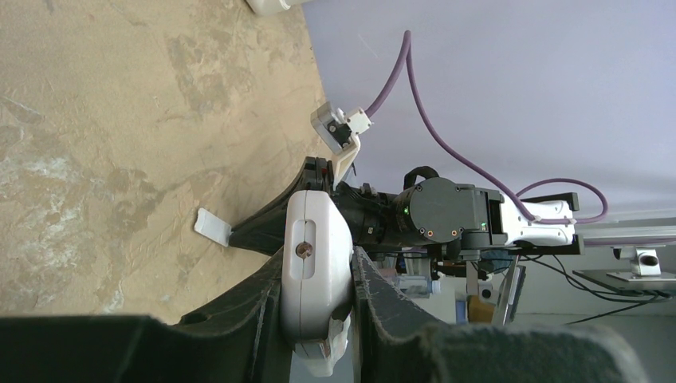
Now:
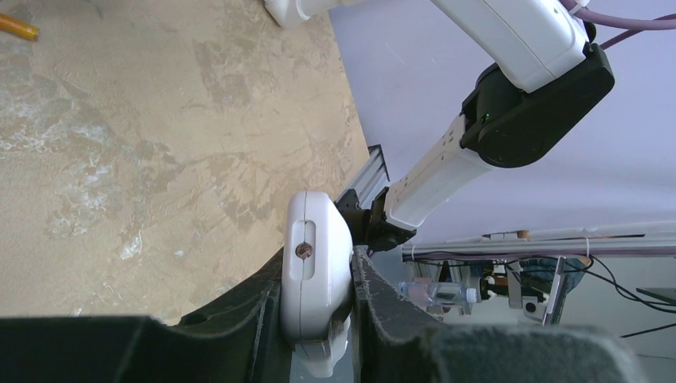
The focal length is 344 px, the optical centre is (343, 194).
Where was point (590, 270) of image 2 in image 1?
[540, 260]
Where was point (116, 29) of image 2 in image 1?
[72, 23]
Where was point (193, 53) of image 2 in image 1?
[166, 51]
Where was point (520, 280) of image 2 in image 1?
[476, 268]
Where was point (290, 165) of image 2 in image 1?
[270, 173]
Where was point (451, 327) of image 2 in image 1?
on the gripper
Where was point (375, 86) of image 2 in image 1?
[345, 78]
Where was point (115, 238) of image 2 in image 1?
[90, 299]
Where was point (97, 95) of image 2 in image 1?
[54, 116]
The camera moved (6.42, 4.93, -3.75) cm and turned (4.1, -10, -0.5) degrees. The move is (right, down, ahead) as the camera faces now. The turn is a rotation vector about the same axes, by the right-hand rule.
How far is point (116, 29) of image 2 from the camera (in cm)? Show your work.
In image 1: (72, 23)
Lens distortion: small
Corrected for the turn = (72, 23) rotated by (-4.1, 10, 0.5) degrees = (166, 67)
Parallax in x = 166 - 116 = 50 px
Pixels from centre = 166 - 343 = -177 px
Depth = (focal length * move right - pixels from centre * move ahead) / parallax = (344 * 6.42 - (-177) * (-3.75)) / 50 = (2208.48 - 663.75) / 50 = 1544.73 / 50 = 30.9 cm
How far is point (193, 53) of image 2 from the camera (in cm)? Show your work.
In image 1: (166, 51)
Lens distortion: small
Corrected for the turn = (166, 51) rotated by (-4.1, 10, 0.5) degrees = (241, 87)
Parallax in x = 241 - 193 = 48 px
Pixels from centre = 241 - 343 = -102 px
Depth = (focal length * move right - pixels from centre * move ahead) / parallax = (344 * 6.42 - (-102) * (-3.75)) / 48 = (2208.48 - 382.5) / 48 = 1825.98 / 48 = 38.0 cm
